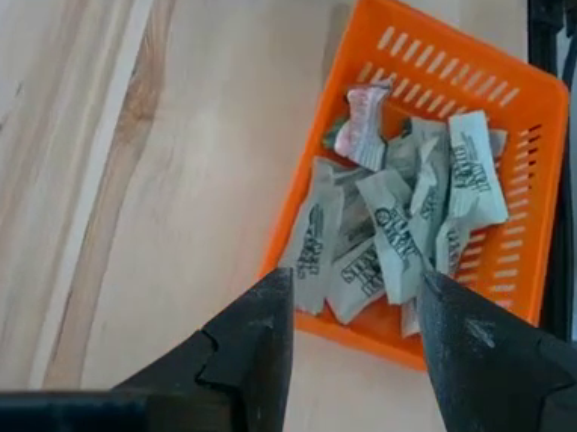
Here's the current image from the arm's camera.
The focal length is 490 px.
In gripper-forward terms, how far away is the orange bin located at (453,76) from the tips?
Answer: Around 152 mm to go.
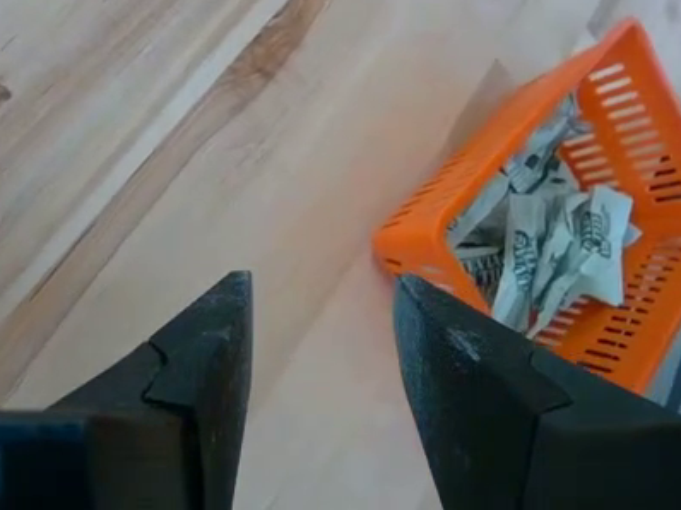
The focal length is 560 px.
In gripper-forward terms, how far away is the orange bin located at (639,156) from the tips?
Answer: Around 160 mm to go.
